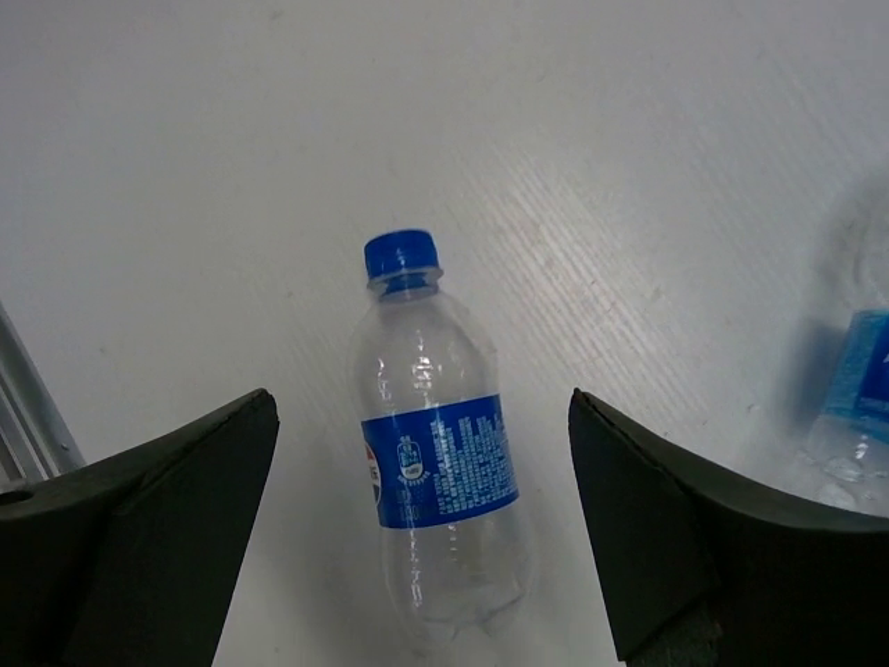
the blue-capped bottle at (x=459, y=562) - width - 51 millimetres
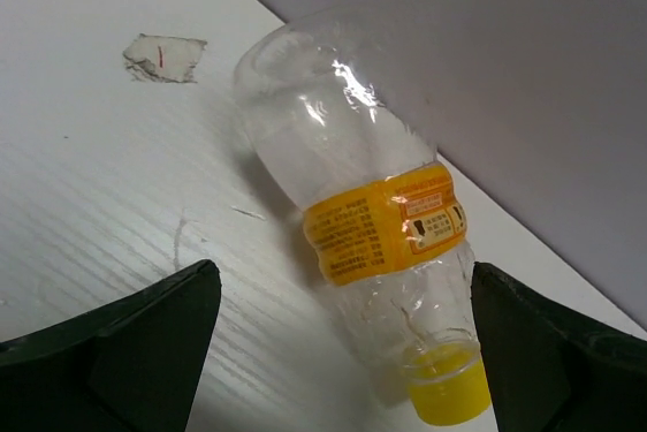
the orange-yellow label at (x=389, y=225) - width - 28 millimetres
